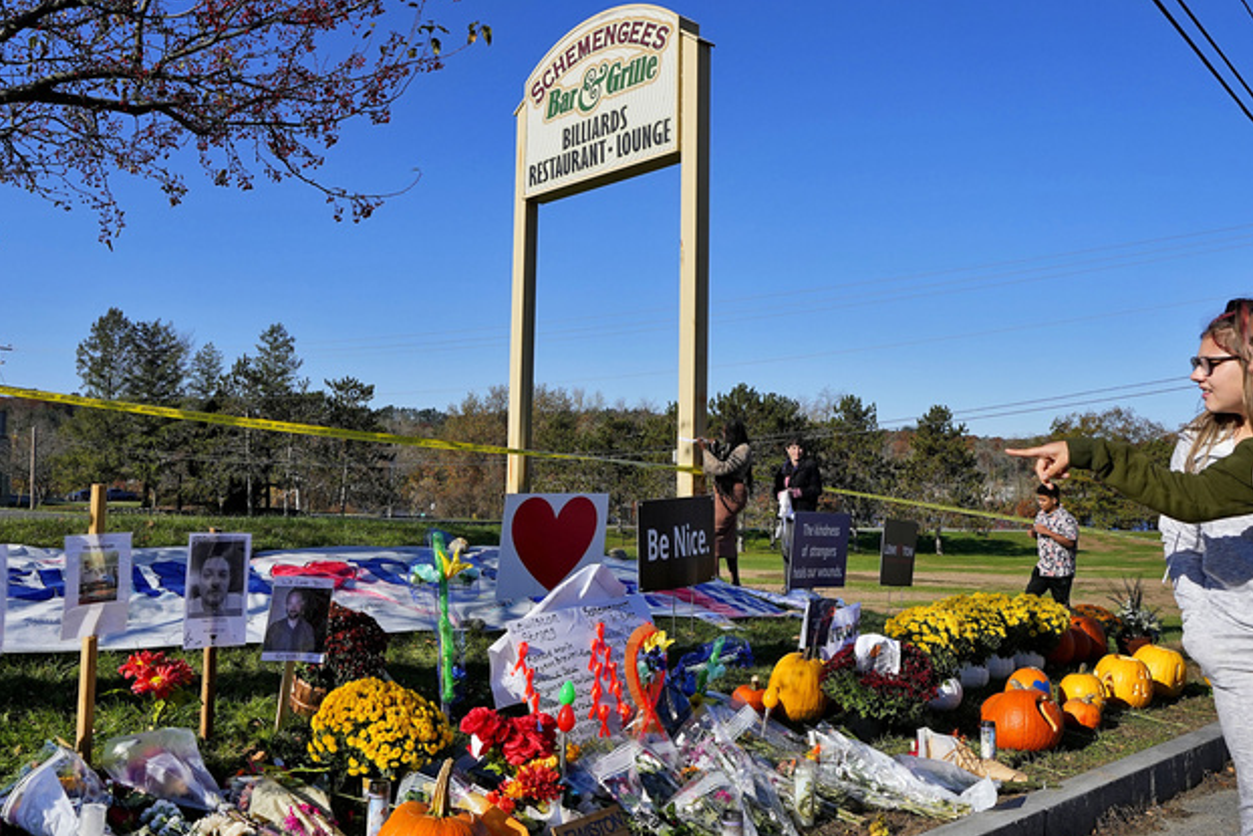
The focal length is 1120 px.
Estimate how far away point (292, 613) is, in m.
4.637
